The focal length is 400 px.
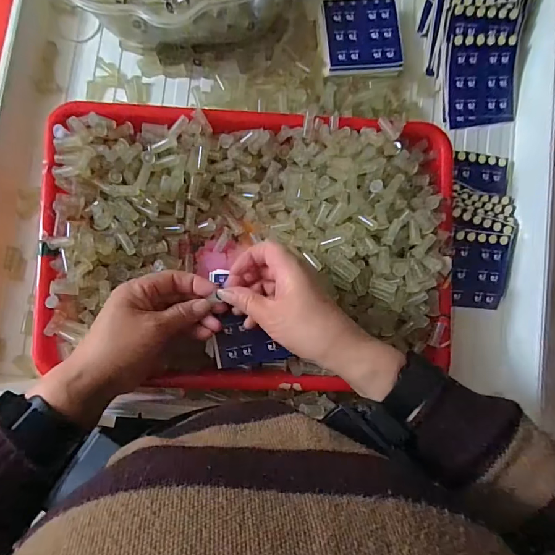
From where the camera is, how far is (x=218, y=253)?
0.412m

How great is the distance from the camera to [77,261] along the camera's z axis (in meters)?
0.357

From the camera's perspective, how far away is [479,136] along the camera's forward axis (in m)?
0.485

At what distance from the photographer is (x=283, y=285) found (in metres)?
0.318

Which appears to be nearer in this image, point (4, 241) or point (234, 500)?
point (234, 500)

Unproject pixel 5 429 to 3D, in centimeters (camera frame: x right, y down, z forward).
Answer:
(-19.2, 10.7, 25.9)

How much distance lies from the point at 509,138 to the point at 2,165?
0.548m

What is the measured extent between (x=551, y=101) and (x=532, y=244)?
15.2cm

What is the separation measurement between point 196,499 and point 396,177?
33.1 centimetres

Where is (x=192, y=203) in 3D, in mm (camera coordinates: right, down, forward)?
(-85, -72, 396)

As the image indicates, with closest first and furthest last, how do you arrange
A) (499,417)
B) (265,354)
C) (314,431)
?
(314,431) → (499,417) → (265,354)

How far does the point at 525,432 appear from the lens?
11.11 inches

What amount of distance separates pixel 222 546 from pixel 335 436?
11.3 centimetres

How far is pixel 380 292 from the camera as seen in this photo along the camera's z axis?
0.390m

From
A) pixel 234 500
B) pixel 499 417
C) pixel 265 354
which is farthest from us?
pixel 265 354

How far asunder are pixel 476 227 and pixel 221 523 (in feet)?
1.319

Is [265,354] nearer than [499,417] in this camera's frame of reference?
No

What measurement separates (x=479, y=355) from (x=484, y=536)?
1.015 feet

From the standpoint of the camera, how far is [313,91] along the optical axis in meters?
0.435

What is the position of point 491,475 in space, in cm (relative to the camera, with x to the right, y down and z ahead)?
(14.2, 13.3, 26.8)

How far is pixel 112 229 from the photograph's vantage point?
1.232ft

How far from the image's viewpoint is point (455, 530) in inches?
7.48
